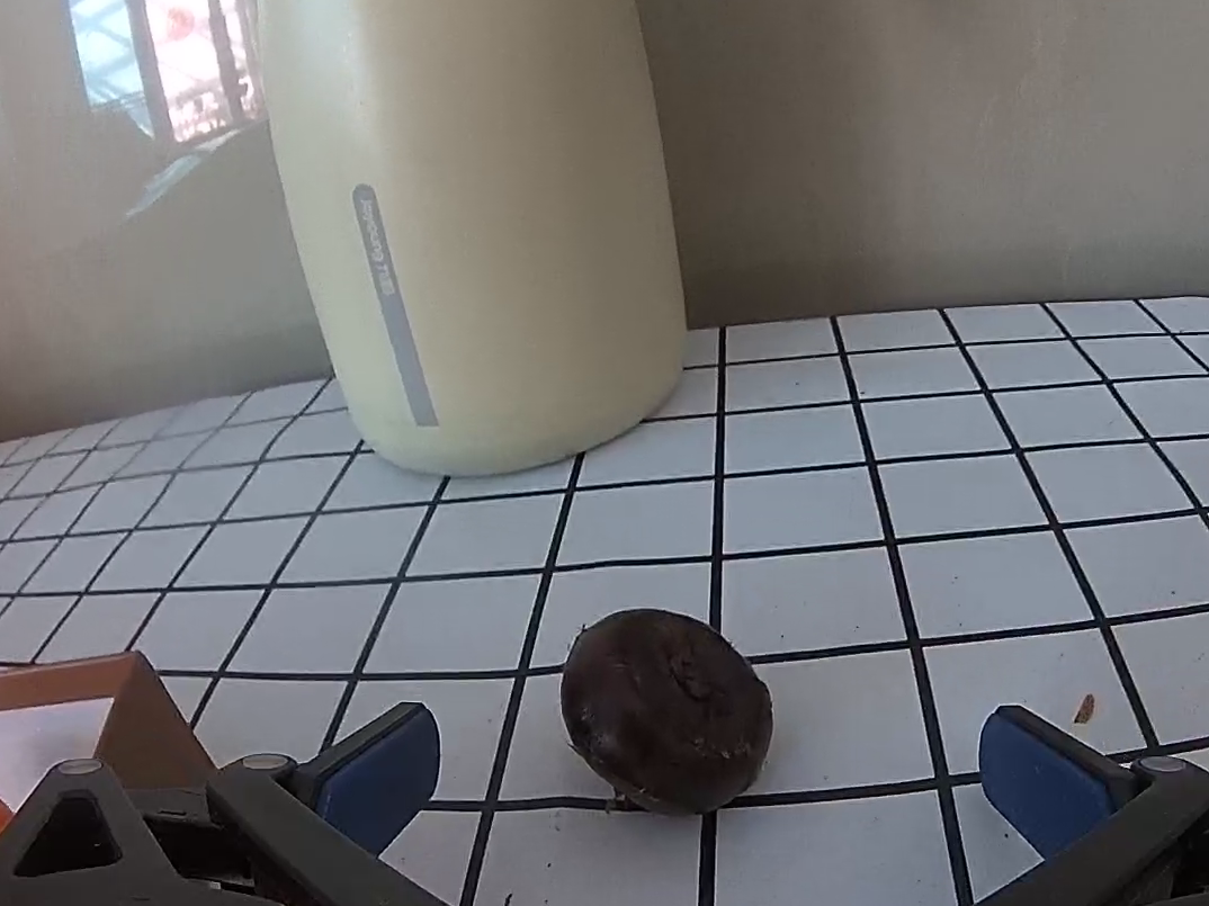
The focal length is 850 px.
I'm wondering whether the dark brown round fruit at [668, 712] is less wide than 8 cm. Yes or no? Yes
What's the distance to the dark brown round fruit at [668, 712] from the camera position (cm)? 15
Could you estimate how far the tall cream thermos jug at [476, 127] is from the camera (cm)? 22
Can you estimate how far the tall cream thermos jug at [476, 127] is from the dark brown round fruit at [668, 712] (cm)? 17
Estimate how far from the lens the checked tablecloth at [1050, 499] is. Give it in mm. 233
